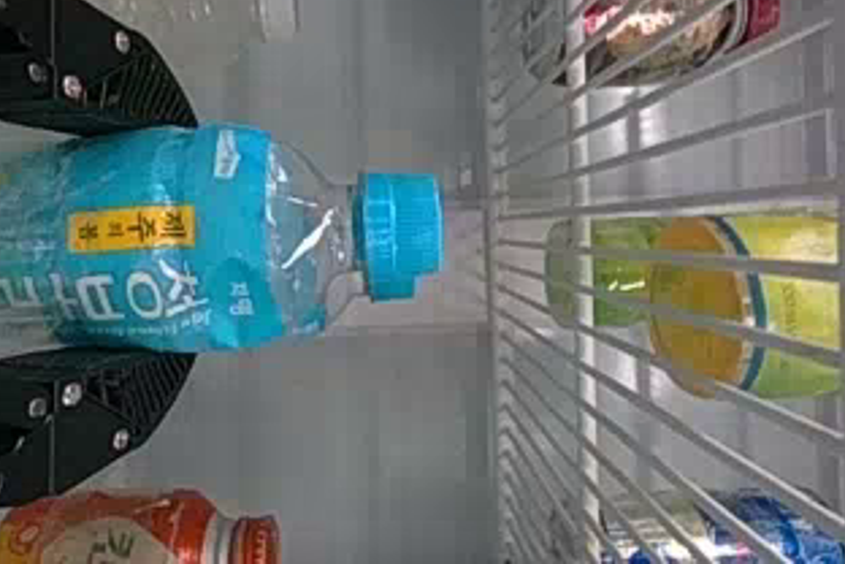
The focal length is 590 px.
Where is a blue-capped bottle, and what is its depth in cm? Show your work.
Location: (131, 239)
Opposite edges: (166, 129), (172, 352)
Size in pixels = √((172 − 166)² + (352 − 129)²) = 223 px
Physical size ≈ 6.0 cm
Distance from the camera = focal length × physical size / size in pixels = 590 × 6.0 / 223 = 15.9 cm
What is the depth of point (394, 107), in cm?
43.8
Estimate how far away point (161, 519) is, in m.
0.279
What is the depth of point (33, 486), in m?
0.117
